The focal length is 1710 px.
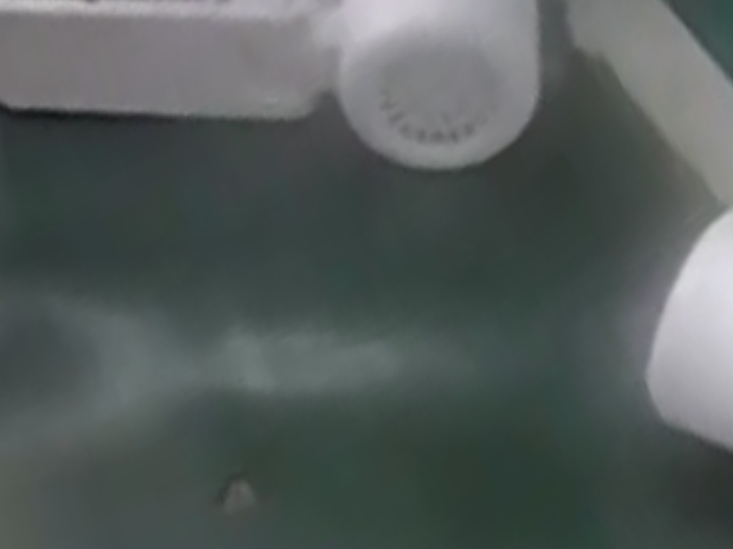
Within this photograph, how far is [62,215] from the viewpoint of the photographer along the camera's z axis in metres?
0.499

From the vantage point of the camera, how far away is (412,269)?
0.504 metres

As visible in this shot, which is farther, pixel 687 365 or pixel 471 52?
pixel 471 52

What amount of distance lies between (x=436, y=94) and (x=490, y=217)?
4.1 cm

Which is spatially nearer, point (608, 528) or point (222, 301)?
point (608, 528)

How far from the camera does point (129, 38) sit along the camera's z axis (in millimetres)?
511

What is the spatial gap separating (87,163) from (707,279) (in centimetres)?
19.7

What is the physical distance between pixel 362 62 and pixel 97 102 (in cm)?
8.6

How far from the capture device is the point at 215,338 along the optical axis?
1.587 feet

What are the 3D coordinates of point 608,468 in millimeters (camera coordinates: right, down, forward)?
(62, 49, 436)

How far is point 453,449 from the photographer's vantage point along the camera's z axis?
1.469ft

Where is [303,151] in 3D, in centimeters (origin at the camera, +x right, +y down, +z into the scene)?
(-1.9, -3.7, 51.1)

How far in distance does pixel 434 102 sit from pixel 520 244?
4.9 centimetres

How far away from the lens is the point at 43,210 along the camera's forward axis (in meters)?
0.500

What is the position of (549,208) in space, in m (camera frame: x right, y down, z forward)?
(0.054, -0.020, 0.511)

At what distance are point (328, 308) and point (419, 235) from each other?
0.036m

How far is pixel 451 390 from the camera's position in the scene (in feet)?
1.486

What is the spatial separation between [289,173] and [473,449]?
0.359 ft

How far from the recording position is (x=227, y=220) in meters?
0.498

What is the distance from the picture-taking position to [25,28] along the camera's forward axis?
50.9 cm

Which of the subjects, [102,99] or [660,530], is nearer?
[660,530]
